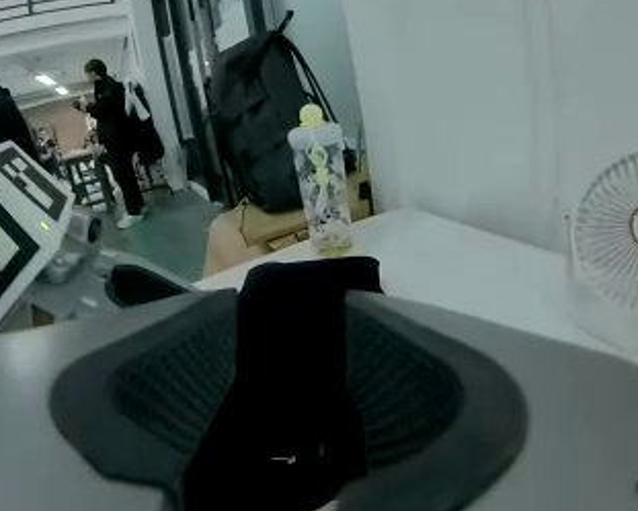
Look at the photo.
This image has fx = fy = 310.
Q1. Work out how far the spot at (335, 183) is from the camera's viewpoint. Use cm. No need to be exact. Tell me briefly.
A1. It's about 46 cm away.

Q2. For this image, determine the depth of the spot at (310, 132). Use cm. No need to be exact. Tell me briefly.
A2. Its depth is about 43 cm.

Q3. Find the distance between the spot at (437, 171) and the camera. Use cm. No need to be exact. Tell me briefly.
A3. The depth is 57 cm.

